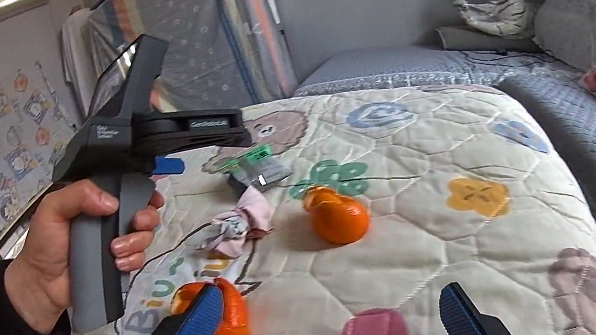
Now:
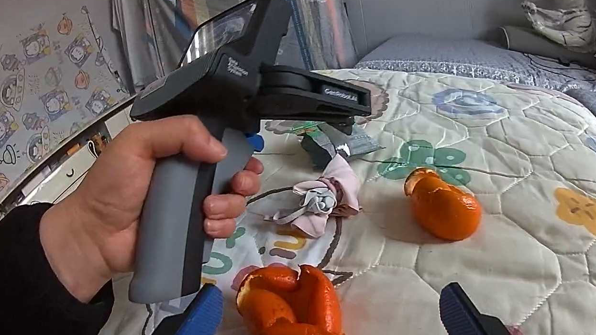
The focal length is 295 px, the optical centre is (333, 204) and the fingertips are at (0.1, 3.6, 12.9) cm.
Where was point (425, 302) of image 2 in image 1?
[314, 297]
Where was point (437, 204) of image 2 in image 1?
[324, 215]
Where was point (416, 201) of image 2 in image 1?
[314, 215]
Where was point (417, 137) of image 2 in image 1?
[325, 158]
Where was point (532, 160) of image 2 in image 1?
[431, 158]
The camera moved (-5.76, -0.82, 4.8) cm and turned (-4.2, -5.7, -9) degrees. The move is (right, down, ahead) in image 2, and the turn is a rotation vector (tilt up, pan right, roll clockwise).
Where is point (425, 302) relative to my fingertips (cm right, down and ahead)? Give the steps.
In image 1: (314, 297)
Lens distortion: too large to triangulate
Estimated depth ≈ 16.8 cm
Right of the camera ≈ 5.7 cm
Down from the camera ≈ 6.1 cm
Offset = (right, down, depth) - fingertips = (5.7, 6.1, 16.8) - (0.1, 3.6, 12.9) = (5.6, 2.5, 3.9) cm
Between the fingers? no
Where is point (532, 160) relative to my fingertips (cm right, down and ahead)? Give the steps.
In image 1: (431, 158)
Lens distortion: too large to triangulate
Estimated depth ≈ 25.7 cm
Right of the camera ≈ 21.1 cm
Down from the camera ≈ -4.7 cm
Offset = (right, down, depth) - fingertips = (21.1, -4.7, 25.7) - (0.1, 3.6, 12.9) = (21.0, -8.3, 12.8) cm
Between the fingers? no
